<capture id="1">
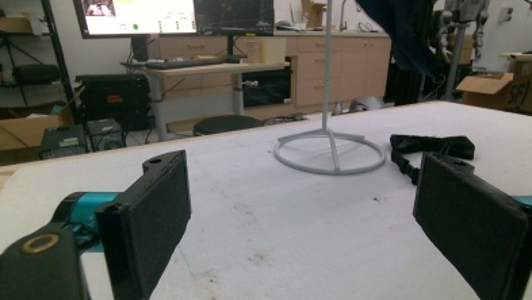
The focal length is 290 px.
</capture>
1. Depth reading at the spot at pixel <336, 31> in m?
3.08
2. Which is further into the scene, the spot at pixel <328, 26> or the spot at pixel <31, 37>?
spot at pixel <31, 37>
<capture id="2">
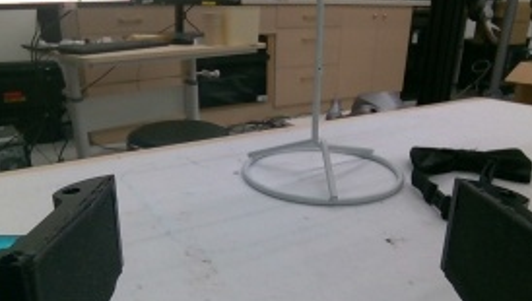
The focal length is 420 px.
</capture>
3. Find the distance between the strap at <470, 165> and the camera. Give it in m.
0.38
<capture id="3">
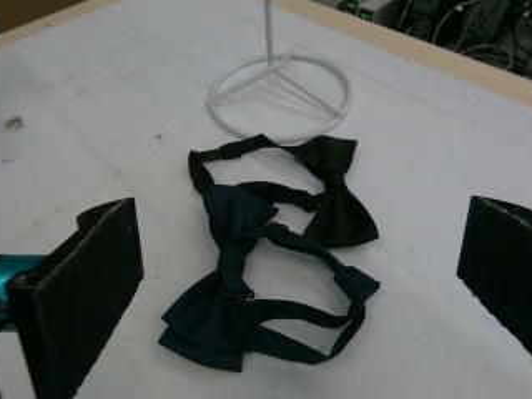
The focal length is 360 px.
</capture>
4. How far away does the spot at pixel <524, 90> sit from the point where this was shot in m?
0.35
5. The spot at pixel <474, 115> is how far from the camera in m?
0.31
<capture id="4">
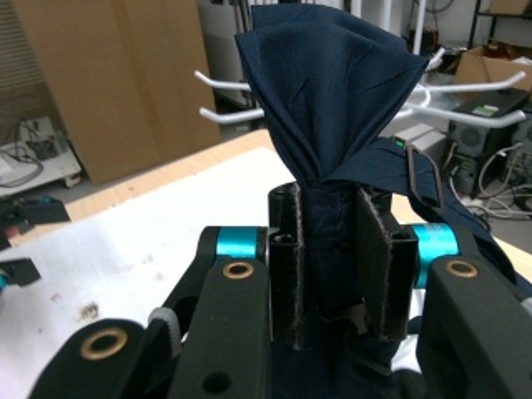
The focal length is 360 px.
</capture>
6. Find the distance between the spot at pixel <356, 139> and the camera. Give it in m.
0.09
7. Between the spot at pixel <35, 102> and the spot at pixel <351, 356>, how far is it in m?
2.65
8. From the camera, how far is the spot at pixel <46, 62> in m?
1.61
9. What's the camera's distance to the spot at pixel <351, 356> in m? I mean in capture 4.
0.09
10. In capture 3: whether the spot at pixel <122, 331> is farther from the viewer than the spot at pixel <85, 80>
no
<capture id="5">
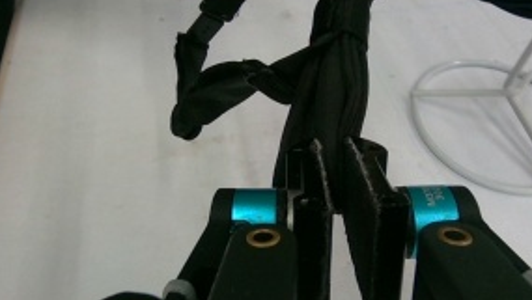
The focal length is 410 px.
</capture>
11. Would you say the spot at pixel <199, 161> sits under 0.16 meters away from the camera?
no
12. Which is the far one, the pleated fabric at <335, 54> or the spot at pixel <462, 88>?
spot at pixel <462, 88>
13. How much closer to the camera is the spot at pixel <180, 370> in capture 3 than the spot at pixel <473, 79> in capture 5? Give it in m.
0.14
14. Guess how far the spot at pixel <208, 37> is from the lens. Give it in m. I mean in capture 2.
1.70
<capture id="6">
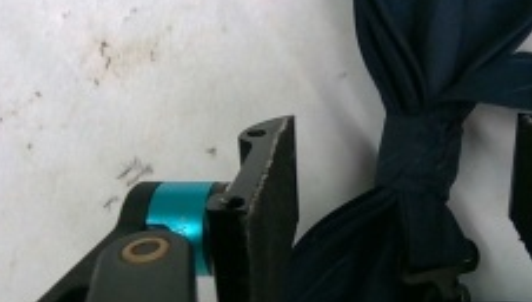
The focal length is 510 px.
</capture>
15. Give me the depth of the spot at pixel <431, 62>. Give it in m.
0.09
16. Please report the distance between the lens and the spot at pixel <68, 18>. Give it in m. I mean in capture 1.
2.45
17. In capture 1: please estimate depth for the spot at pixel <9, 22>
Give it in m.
2.20
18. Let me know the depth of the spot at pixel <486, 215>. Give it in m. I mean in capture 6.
0.11
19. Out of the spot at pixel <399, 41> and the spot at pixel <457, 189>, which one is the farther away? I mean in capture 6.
spot at pixel <457, 189>
